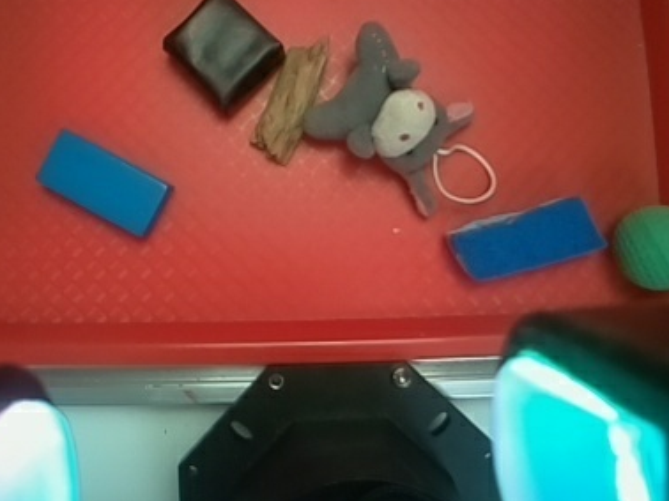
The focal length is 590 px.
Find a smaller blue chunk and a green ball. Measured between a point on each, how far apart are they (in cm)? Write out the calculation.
Smaller blue chunk: pixel (526, 238), depth ≈ 27.4 cm
Green ball: pixel (661, 245), depth ≈ 25.8 cm
Difference in the image plane ≈ 5.7 cm
Depth difference = 27.4 - 25.8 = 1.6 cm
Straight-line distance = √(difference in the image plane² + depth difference²) = √(5.7² + 1.6²) = 5.9 cm
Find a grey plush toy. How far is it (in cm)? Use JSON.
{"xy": [390, 114], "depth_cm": 27.1}
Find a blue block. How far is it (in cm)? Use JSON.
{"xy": [107, 183], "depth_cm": 27.9}
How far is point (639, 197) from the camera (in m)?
0.286
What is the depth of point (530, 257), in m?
0.273
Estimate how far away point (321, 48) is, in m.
0.282
